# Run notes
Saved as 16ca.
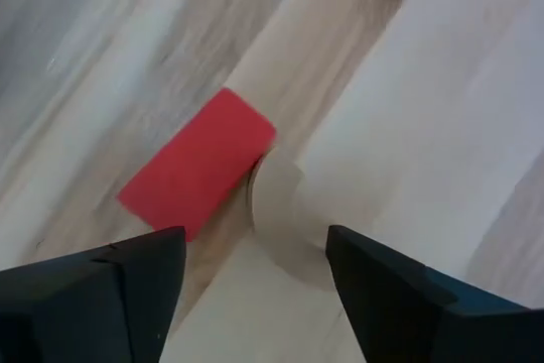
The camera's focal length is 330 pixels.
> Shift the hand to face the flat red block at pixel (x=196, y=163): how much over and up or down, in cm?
2 to the left, 2 up
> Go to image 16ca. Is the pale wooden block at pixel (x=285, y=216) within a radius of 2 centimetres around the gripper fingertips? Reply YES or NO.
NO.
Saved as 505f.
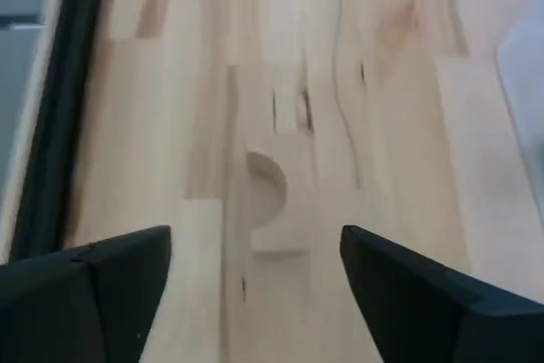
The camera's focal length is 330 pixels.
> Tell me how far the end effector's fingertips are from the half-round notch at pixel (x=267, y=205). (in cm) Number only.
8
